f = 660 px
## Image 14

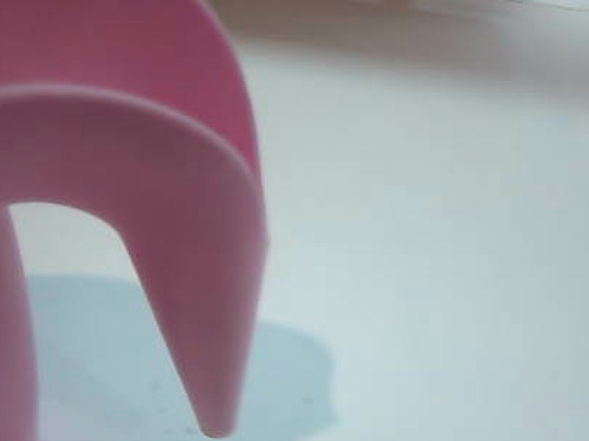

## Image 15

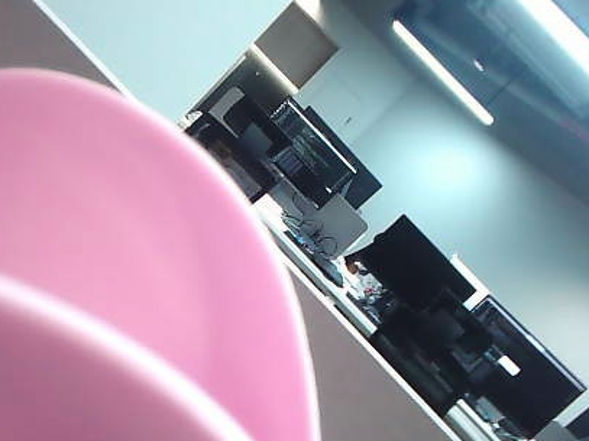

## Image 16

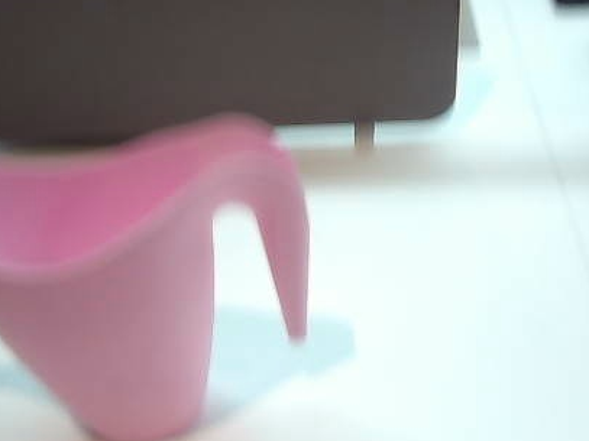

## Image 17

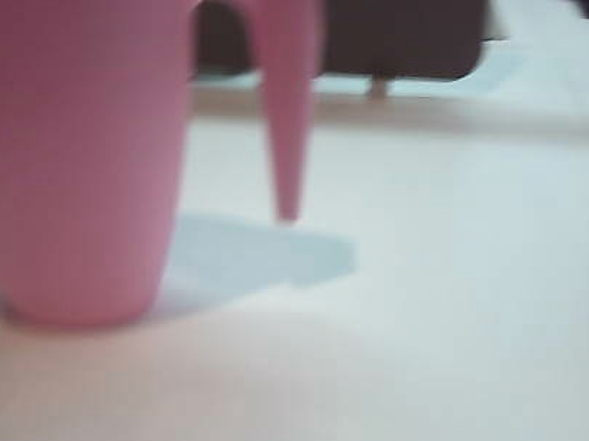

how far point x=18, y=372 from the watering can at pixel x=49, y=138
12.2 centimeters
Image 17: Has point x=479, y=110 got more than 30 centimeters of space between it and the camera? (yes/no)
Yes
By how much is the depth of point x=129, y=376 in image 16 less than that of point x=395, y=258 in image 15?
307.3 centimeters
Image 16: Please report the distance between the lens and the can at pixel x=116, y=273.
33.9 centimeters
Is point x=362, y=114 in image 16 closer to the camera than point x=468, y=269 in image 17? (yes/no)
No
